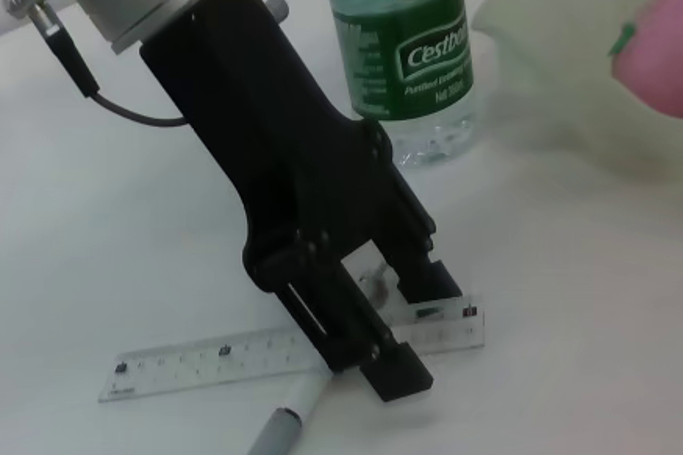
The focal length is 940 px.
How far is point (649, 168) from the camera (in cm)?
41.6
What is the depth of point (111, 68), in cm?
68.4
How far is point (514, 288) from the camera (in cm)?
38.5
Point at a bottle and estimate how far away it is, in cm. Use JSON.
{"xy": [400, 38], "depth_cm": 42.3}
